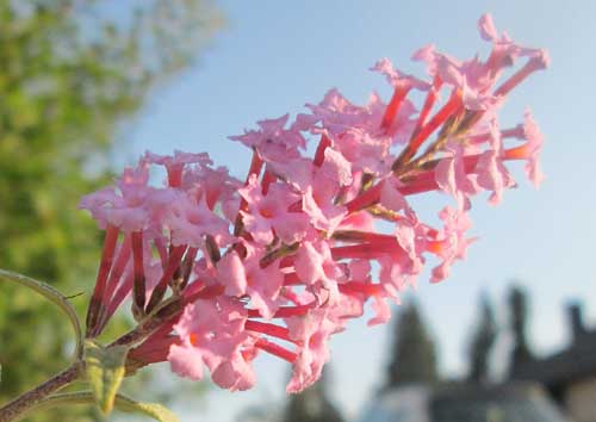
How wide is the green leaf at (105, 372), for grasping purposes, in mm?
approximately 6 mm
what depth is the green leaf at (105, 372) at
Measure in mm.
approximately 195 mm
